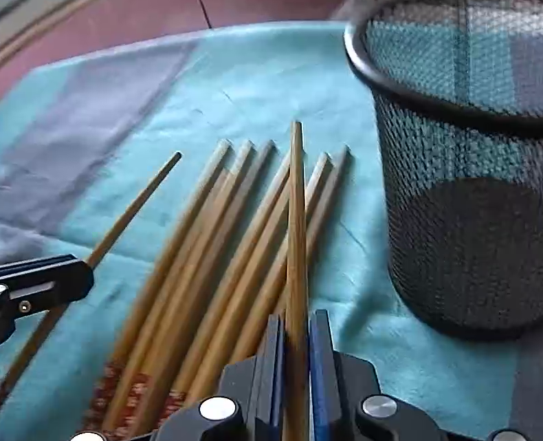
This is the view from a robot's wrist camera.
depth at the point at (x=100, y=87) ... 370 millimetres
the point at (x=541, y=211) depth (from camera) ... 88 millimetres
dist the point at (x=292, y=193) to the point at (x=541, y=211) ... 95 millimetres
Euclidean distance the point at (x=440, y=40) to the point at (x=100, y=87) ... 335 millimetres
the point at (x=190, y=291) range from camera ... 180 millimetres
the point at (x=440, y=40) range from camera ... 129 millimetres
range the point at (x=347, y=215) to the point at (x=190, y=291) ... 78 millimetres
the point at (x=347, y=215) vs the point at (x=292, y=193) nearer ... the point at (x=292, y=193)
